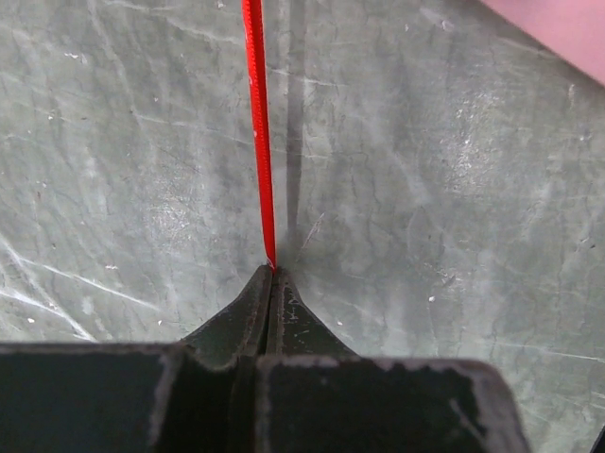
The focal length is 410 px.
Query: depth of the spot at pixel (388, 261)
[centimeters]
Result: 14.7 centimeters
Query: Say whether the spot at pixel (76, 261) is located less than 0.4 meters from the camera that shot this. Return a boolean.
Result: true
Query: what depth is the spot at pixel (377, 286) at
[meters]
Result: 0.152 meters
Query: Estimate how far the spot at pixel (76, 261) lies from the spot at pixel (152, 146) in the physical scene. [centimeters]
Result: 5.9 centimeters
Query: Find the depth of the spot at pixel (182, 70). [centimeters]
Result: 12.7 centimeters
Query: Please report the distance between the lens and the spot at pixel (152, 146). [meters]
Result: 0.137 meters
